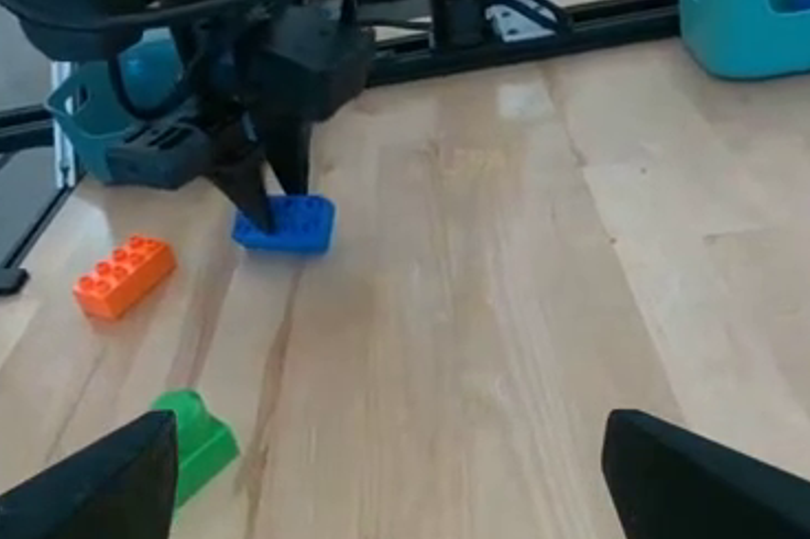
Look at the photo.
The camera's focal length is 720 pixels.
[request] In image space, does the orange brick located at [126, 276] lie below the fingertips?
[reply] no
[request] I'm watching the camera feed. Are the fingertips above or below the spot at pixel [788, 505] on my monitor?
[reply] above
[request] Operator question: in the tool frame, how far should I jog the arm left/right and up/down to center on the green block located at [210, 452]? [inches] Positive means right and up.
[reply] -2, -4
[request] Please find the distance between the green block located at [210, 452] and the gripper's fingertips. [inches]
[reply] 9
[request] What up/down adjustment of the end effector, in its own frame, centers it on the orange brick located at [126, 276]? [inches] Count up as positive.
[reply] -3
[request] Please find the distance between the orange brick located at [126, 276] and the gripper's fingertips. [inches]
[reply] 14
